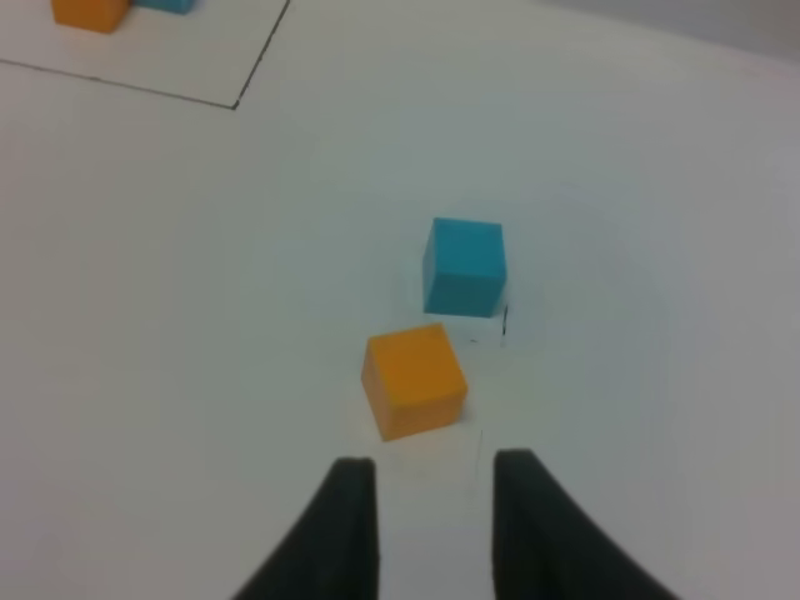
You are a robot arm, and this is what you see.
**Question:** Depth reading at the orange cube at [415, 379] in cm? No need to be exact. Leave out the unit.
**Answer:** 37

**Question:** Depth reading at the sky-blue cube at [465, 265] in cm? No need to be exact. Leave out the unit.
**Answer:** 41

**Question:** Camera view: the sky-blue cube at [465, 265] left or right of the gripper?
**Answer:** right

